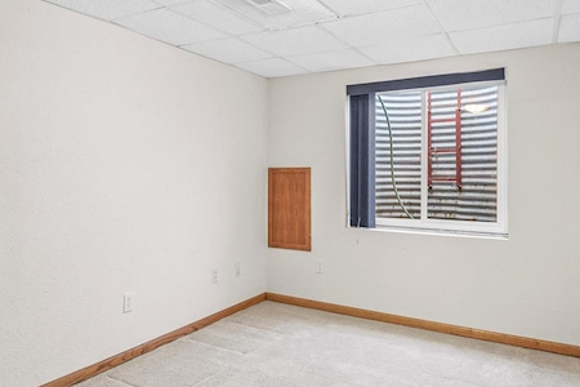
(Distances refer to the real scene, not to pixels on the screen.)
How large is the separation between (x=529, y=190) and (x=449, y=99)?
53.3 inches

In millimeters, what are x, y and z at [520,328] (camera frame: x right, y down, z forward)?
(1799, 1051, 3964)

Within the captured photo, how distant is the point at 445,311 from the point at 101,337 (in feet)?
9.16

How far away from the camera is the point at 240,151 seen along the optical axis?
4.65m

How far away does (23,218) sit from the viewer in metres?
2.68

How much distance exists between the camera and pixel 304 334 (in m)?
4.06

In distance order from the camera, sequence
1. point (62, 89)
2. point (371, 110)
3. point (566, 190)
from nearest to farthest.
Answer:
1. point (62, 89)
2. point (566, 190)
3. point (371, 110)

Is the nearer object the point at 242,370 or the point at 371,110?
the point at 242,370

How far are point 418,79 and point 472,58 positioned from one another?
1.51 feet

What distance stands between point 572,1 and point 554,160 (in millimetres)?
1372

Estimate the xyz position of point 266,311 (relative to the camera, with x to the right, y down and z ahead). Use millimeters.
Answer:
(-237, 1135, 4689)

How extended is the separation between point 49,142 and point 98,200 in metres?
0.53

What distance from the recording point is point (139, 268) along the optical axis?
3508 millimetres

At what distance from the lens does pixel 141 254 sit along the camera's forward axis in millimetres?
3517

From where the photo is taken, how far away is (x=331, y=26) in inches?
128

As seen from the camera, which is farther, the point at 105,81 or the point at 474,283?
the point at 474,283

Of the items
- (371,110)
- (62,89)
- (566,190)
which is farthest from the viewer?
(371,110)

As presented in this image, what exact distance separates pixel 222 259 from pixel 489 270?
2.28 meters

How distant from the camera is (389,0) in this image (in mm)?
2757

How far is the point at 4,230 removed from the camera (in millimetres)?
2579

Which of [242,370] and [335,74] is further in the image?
[335,74]

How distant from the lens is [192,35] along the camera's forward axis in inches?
135

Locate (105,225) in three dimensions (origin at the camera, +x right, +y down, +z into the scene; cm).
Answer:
(-127, 22, 321)
